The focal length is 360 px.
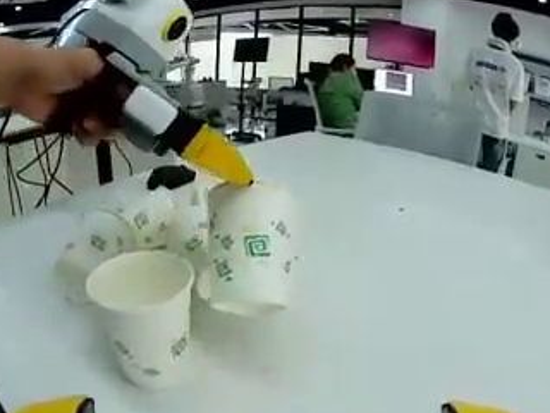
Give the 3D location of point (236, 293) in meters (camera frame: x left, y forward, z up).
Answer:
(0.025, 0.233, -0.057)

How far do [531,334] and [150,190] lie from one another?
0.631 m

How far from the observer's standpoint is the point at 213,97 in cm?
487.3

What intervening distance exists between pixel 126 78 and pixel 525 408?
1.272 feet

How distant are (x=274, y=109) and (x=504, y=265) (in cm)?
464.4

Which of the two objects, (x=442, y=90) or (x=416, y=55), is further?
(x=442, y=90)

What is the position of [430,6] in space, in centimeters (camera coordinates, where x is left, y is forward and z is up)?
(-217.1, 418.1, 283.1)

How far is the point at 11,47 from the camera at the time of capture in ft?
0.679

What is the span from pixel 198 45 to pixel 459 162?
5114 millimetres

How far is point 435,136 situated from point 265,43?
11.995 feet

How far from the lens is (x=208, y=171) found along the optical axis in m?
0.234

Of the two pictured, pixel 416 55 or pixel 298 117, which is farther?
pixel 298 117

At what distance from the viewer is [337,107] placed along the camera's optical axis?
7.710 ft

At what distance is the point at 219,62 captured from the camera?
17.155 ft

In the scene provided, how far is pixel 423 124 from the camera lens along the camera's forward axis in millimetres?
1106

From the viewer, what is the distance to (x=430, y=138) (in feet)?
3.582

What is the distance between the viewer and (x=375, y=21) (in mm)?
2701

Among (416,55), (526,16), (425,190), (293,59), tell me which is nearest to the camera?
(425,190)

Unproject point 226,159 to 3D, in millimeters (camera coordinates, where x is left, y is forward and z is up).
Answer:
(32, 235, 31)

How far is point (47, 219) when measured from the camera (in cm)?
50.0

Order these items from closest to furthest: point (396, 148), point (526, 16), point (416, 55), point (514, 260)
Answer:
point (514, 260), point (396, 148), point (416, 55), point (526, 16)

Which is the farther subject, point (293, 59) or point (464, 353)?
point (293, 59)

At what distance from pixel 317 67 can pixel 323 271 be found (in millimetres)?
4459
